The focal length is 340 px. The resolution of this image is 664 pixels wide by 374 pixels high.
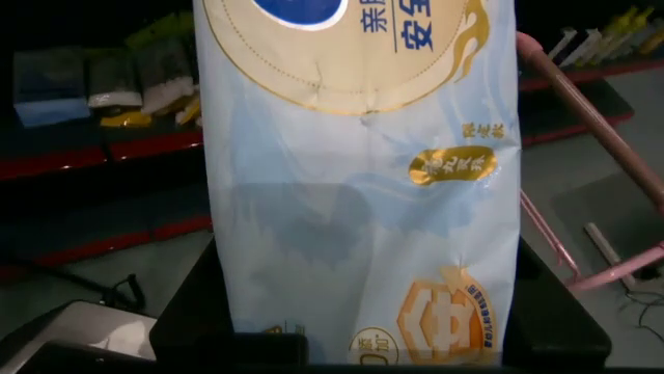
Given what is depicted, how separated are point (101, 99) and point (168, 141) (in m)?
0.16

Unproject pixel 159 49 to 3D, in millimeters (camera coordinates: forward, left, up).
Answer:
(783, 395, 332)

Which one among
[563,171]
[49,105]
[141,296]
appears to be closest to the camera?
[49,105]

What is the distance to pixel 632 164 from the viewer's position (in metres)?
0.48

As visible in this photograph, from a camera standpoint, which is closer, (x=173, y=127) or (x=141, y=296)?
(x=173, y=127)

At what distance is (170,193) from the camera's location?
3.706ft

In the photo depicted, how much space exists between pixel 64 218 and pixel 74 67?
1.708ft

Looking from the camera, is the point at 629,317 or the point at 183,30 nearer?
the point at 183,30

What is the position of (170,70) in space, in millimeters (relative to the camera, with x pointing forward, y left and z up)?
(751, 353, 272)

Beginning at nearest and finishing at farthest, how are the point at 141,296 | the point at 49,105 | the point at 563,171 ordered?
the point at 49,105 → the point at 141,296 → the point at 563,171

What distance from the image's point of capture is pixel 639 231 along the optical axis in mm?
1565

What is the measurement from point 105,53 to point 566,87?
97.4 cm

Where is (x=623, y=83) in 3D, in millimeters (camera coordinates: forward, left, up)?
(1947, -1724, 635)

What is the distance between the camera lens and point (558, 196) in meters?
1.54

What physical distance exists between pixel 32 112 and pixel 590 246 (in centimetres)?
197.5

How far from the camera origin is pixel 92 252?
1054 millimetres

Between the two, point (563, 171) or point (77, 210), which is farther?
point (563, 171)

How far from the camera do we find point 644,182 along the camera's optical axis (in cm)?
47.3

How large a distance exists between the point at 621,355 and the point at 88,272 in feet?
6.35

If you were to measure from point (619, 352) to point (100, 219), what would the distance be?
192.6cm

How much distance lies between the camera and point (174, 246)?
3.762 feet

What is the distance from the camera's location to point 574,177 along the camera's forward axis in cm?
161.3

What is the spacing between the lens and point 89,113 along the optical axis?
73.9cm
